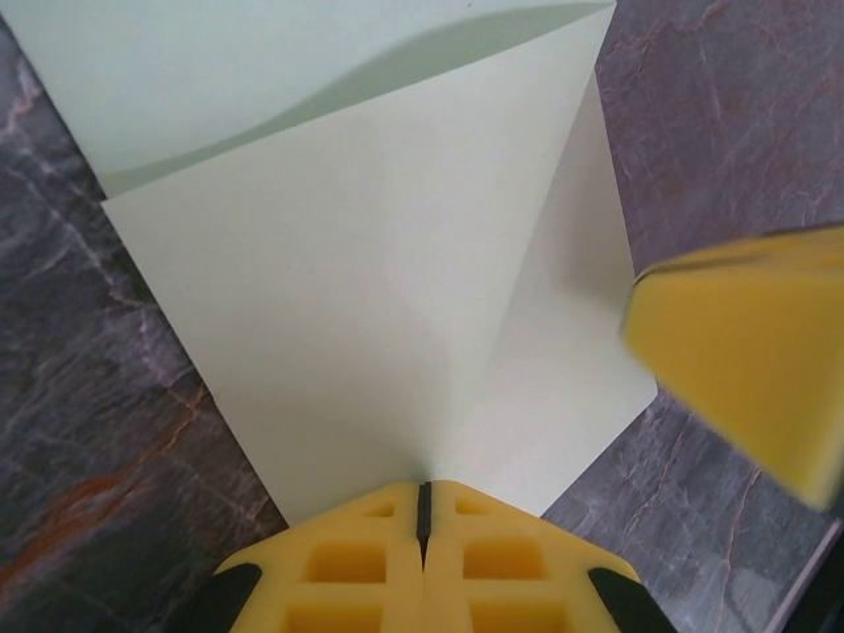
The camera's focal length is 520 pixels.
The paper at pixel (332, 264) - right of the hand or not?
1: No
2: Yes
1: No
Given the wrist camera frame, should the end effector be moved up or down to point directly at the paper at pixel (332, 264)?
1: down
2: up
2: up
